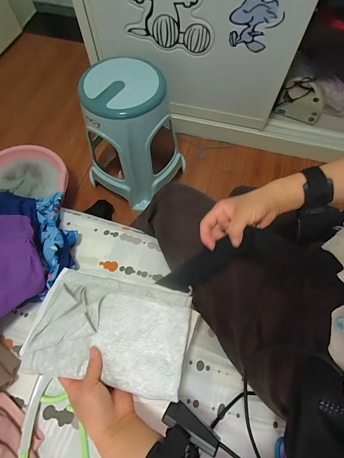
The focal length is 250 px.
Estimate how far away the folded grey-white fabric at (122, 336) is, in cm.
34.5
